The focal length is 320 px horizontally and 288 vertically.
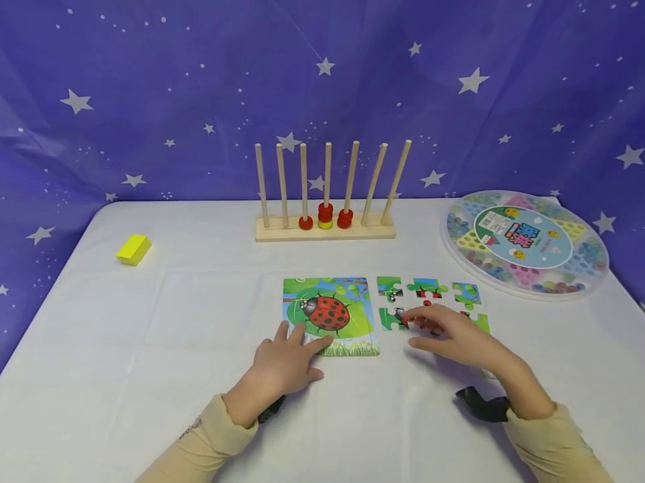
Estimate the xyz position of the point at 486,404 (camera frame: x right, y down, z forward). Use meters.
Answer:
(0.196, 0.219, 0.397)

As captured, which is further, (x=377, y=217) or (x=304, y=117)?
(x=377, y=217)

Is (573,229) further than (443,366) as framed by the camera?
Yes

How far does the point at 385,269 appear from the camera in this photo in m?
0.582

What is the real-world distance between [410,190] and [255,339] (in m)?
0.480

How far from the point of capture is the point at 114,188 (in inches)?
25.67

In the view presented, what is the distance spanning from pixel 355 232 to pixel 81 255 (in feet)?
1.753

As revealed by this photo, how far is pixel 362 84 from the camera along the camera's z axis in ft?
1.668

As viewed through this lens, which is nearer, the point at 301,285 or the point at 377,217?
the point at 301,285

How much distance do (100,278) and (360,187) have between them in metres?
0.546

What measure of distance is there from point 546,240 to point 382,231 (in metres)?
0.301

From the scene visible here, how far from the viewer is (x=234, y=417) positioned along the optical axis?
32.3 centimetres

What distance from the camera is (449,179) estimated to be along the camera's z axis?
0.693m

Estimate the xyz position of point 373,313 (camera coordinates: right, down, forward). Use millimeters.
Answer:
(83, 131, 524)

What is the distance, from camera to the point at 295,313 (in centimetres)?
51.3

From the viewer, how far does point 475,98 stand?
1.818 feet

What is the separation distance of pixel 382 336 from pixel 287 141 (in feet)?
1.323

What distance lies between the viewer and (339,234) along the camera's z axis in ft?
2.051

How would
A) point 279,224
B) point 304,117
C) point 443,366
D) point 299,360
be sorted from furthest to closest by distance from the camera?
point 279,224
point 304,117
point 443,366
point 299,360

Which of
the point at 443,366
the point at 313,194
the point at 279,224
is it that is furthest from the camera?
the point at 313,194

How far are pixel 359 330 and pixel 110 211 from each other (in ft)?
1.937

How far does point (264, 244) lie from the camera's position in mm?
605

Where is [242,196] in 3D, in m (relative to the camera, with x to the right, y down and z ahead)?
(-0.181, -0.113, 0.698)
